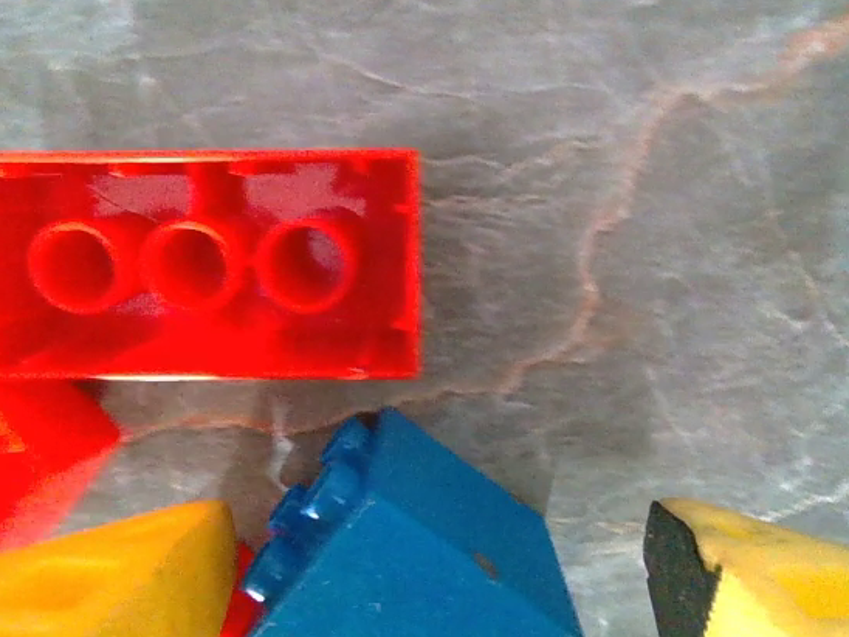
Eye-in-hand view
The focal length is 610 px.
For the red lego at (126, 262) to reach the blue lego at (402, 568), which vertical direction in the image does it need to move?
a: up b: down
b

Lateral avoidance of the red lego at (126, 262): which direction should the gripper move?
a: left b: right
b

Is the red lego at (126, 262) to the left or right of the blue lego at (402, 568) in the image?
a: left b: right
a

